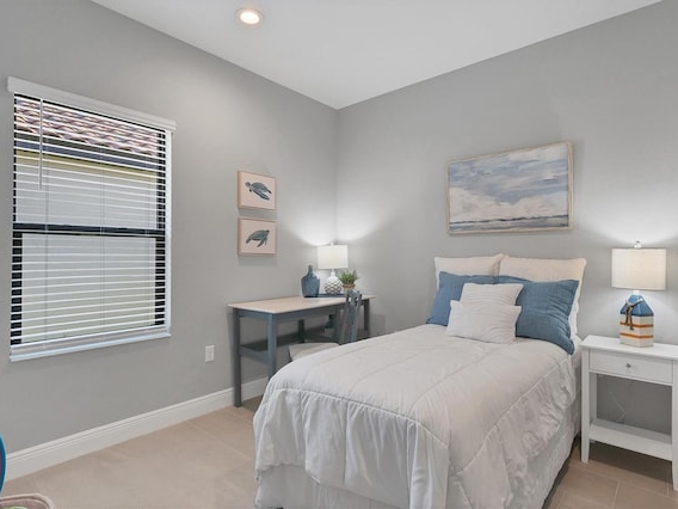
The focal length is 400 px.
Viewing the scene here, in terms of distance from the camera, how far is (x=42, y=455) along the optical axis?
2.26 meters

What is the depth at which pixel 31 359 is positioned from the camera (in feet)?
7.35

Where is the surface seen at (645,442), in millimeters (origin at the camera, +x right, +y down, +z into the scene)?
(1717, 1054, 2246)

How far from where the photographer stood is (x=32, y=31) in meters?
2.25

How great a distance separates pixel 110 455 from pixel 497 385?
2268 mm

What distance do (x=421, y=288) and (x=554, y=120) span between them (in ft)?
5.44

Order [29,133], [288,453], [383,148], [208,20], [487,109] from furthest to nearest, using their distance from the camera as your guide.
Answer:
[383,148] > [487,109] > [208,20] > [29,133] > [288,453]

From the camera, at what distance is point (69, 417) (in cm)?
237

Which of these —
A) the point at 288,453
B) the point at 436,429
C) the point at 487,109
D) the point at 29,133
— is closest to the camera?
the point at 436,429

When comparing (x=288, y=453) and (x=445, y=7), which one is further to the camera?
(x=445, y=7)

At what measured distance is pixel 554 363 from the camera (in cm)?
212

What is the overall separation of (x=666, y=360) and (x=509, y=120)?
6.28 ft

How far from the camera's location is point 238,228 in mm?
3291

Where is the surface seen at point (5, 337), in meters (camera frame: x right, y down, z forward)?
(-1.80, 0.45, 2.16)

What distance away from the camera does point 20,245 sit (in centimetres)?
222

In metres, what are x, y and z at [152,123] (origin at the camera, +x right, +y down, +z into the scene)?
(-1.27, -0.89, 2.73)

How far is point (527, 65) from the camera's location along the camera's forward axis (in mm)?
2994

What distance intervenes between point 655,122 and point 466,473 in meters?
2.46

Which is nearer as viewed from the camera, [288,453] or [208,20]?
[288,453]

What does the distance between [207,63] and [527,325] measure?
294cm

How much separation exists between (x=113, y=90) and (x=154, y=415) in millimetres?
2177

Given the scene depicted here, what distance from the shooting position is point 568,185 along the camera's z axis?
2.78 metres

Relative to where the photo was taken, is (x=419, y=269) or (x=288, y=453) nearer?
(x=288, y=453)
